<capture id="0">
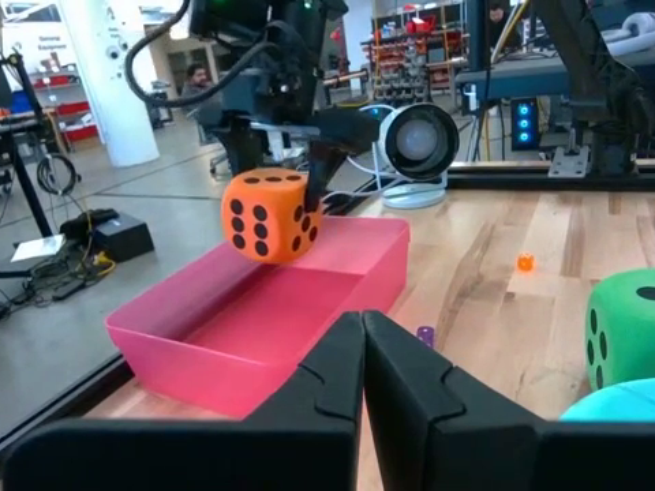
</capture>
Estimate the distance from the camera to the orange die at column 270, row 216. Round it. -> about 39 cm
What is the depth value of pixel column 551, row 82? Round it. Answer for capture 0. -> about 102 cm
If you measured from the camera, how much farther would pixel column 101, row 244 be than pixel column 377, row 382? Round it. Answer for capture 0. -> about 301 cm
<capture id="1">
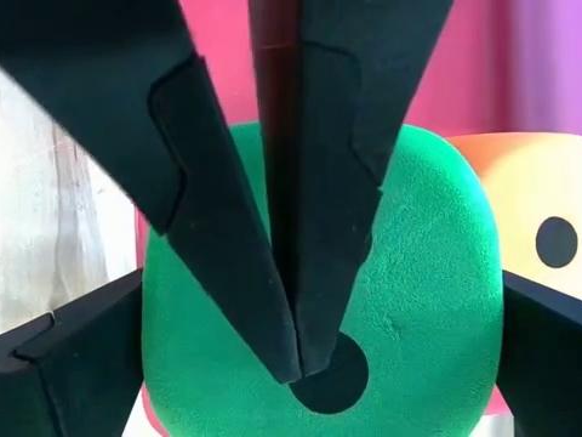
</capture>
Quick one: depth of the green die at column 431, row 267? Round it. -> about 8 cm
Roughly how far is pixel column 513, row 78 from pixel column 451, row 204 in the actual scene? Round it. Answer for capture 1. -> about 19 cm
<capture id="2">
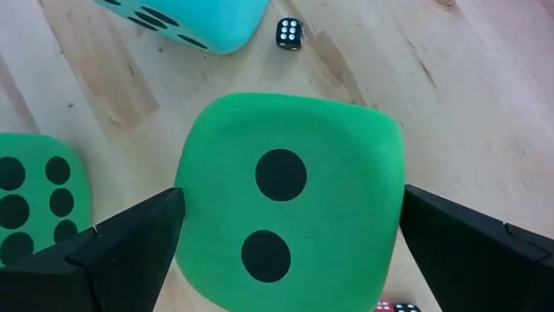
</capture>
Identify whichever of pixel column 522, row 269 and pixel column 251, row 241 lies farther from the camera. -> pixel column 251, row 241
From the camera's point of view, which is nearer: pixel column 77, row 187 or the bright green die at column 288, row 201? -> the bright green die at column 288, row 201
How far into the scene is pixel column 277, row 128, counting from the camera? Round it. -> about 10 cm
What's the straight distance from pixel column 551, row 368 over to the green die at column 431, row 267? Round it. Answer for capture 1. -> about 3 cm
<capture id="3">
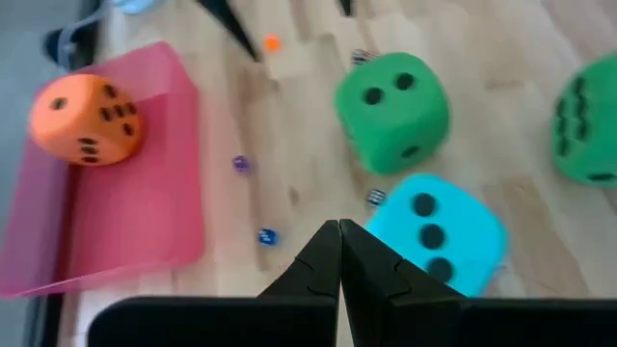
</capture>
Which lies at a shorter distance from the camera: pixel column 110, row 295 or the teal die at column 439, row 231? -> the teal die at column 439, row 231
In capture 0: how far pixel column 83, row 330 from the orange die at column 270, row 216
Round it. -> about 229 cm
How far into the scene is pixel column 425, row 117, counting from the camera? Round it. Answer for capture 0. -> about 63 cm
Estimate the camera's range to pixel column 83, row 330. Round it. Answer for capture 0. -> about 228 cm
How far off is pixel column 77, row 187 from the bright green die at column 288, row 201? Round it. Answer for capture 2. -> about 15 cm
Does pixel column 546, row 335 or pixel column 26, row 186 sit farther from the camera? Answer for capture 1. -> pixel column 26, row 186
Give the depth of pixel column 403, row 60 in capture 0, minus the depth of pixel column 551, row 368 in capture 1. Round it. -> 438 cm
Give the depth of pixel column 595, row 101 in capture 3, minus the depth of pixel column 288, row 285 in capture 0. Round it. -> -29 cm
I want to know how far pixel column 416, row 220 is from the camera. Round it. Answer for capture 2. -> about 10 cm
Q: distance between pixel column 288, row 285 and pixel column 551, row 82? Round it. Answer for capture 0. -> about 87 cm
